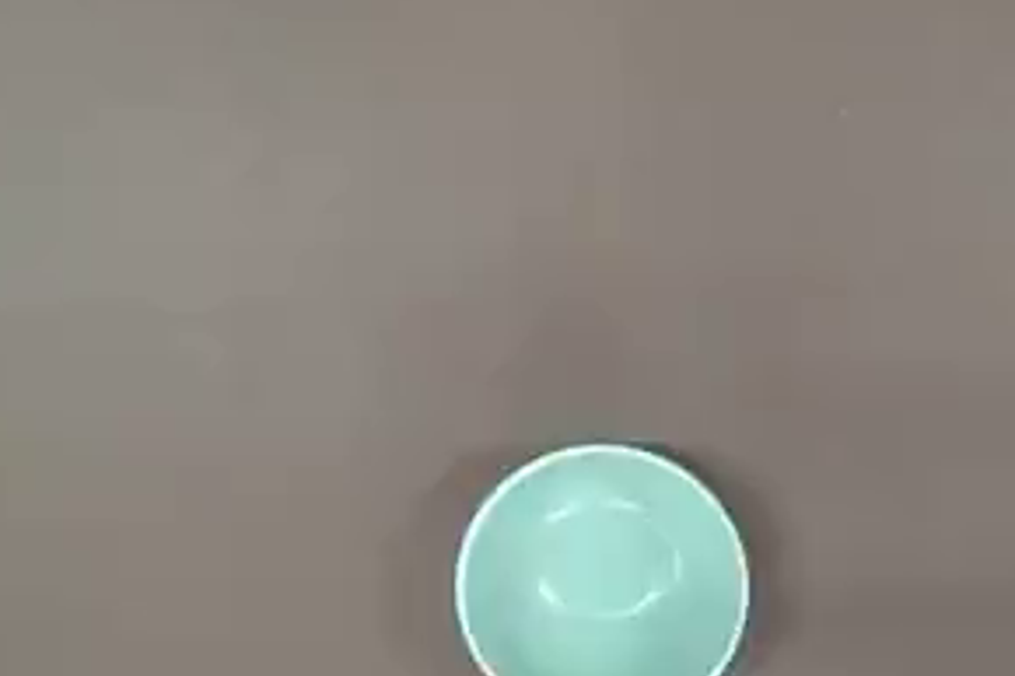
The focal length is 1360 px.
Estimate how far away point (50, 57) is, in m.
0.587
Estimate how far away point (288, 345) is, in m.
0.603
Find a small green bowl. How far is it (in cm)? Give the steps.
Pixel: (603, 562)
Edges: (456, 588), (747, 588)
Apparent size = 747 - 456 = 291 px
True size ~ 12.4 cm
Depth = focal length * true size / apparent size = 1360 * 12.4 / 291 = 58.0 cm
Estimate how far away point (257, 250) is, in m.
0.597
